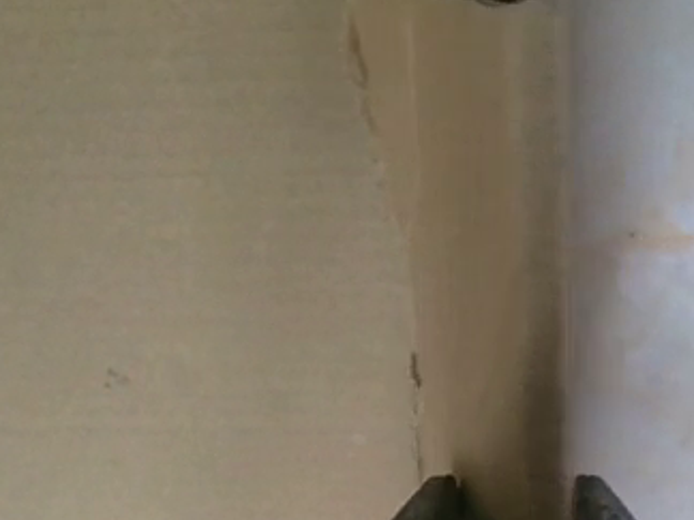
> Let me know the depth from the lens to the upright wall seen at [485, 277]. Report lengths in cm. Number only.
14
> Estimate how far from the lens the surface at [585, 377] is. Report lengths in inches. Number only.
6
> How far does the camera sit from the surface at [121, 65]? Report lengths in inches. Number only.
6
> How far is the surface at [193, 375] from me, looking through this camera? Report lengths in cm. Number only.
18
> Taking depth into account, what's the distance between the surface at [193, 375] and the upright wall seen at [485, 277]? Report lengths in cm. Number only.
7
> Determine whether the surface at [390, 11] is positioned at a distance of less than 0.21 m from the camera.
Yep.
